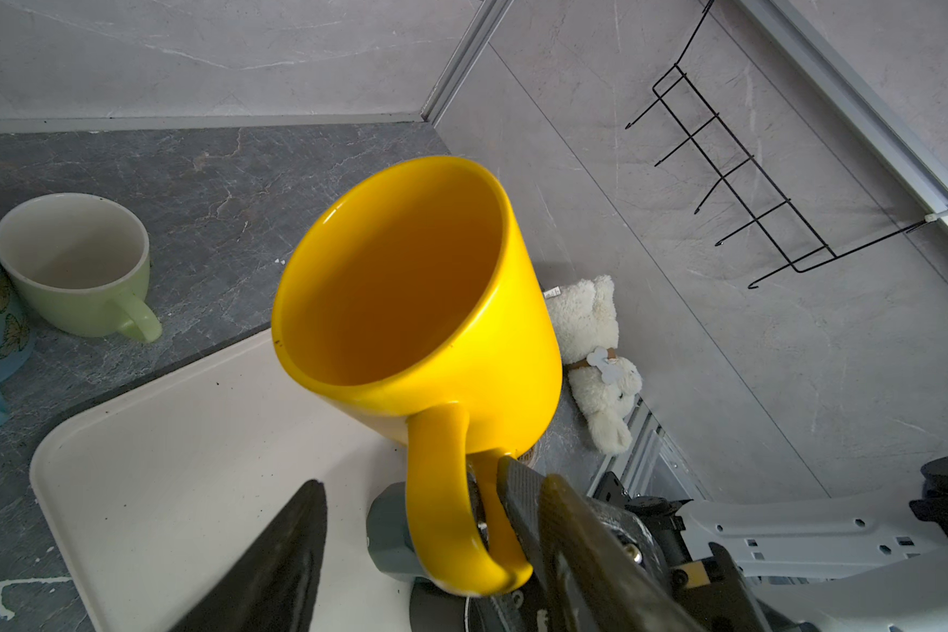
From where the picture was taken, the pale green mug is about 30.5 cm away.
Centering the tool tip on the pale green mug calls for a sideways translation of 30.1 cm to the left.
